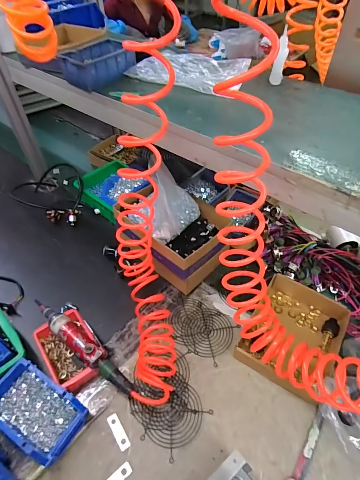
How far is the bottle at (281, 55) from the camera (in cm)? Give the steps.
Endpoints: (287, 24), (271, 84)
Physical size ≈ 12.0 cm
Apparent size = √((287 − 271)² + (84 − 24)²) = 62 px
Focal length ≈ 300 px
Depth = focal length × physical size / apparent size = 300 × 12.0 / 62 = 58.1 cm
